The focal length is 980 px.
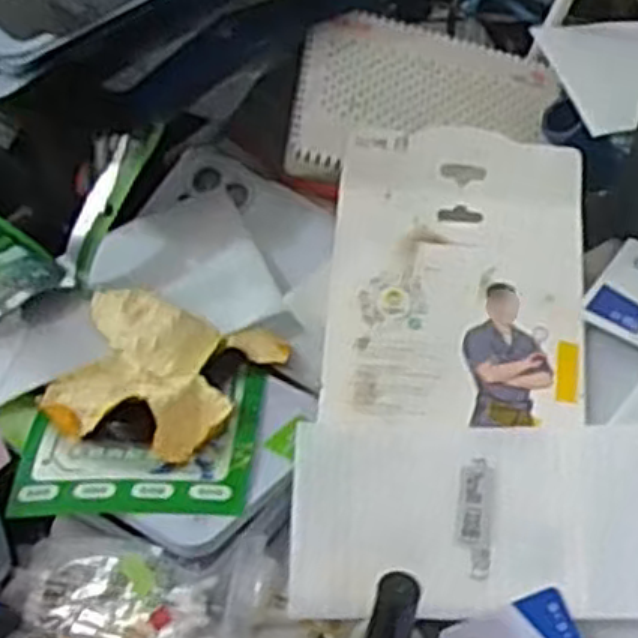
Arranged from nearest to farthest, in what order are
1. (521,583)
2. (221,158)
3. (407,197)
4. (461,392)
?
(521,583) < (461,392) < (407,197) < (221,158)

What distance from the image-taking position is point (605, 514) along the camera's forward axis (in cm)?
39.6

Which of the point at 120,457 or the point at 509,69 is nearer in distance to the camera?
the point at 120,457

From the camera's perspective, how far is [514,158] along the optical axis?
0.490 metres

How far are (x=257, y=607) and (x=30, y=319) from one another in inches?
7.11

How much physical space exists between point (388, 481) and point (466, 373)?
0.065 meters

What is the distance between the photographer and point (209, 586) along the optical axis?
15.46 inches

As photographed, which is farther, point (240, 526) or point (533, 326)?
point (533, 326)

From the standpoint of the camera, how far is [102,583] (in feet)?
1.304

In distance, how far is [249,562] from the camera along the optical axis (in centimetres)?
39.8

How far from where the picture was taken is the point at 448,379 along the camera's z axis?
442mm

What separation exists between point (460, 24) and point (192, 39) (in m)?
0.176

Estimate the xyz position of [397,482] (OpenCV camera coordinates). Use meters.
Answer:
(0.034, 0.070, 0.413)

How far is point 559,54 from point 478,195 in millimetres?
97

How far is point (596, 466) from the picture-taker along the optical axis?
0.408m

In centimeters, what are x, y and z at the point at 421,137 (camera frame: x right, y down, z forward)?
(5.2, -8.8, 49.3)

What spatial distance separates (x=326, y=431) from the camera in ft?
1.401

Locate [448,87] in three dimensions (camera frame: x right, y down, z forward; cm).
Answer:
(7.0, -12.1, 53.1)

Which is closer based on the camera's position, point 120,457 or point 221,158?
point 120,457

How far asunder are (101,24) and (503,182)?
19.8 cm

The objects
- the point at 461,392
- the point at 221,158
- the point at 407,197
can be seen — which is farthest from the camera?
the point at 221,158

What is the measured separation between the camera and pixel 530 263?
1.534 ft

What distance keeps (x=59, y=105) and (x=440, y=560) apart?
264 millimetres
